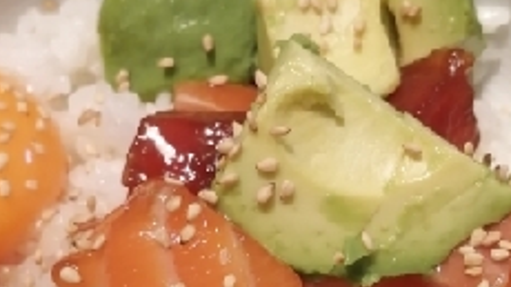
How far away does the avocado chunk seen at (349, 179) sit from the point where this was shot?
It's about 0.281 m away.

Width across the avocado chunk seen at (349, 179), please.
Around 0.029 m, I'd say.

